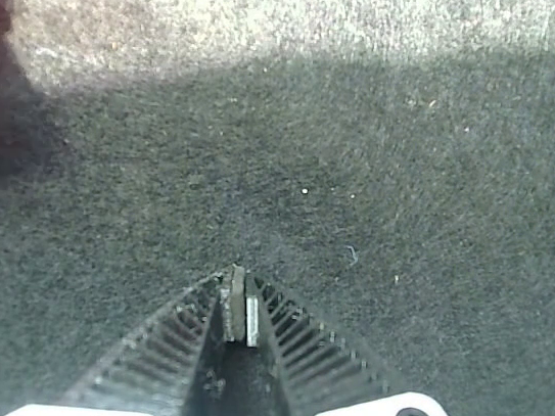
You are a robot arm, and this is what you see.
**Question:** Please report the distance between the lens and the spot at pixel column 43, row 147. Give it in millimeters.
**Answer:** 115

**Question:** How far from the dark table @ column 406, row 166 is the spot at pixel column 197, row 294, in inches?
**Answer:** 2.5

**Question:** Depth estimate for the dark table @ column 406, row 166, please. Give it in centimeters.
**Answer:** 12.6

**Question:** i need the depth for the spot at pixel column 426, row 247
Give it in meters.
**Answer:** 0.128

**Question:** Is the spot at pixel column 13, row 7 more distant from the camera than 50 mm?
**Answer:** yes

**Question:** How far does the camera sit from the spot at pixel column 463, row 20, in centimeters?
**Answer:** 12.1

